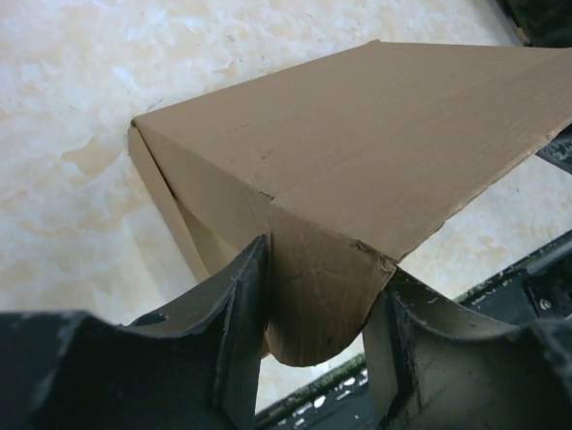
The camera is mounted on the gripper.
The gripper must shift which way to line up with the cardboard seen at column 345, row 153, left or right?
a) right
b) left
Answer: a
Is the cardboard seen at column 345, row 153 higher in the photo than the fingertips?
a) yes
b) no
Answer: a
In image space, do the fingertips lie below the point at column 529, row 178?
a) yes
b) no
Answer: a
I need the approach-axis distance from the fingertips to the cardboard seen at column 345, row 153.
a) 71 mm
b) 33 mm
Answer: b
